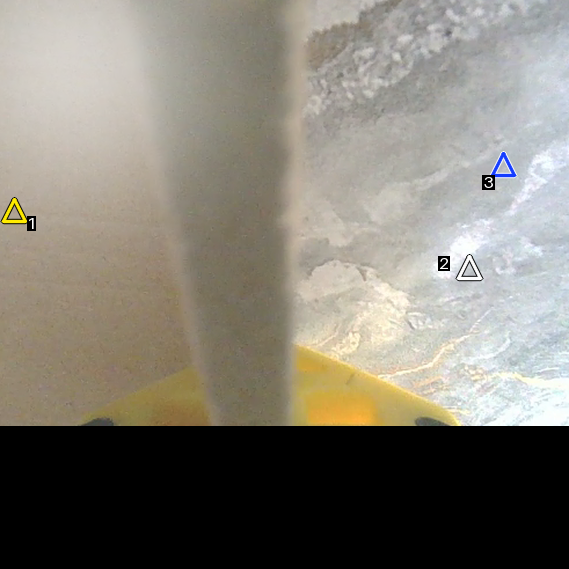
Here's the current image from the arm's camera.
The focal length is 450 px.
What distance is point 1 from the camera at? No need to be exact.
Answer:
8cm.
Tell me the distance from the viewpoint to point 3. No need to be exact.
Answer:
6cm.
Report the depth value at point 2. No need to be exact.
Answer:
7cm.
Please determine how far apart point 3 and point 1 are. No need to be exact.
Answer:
8cm.
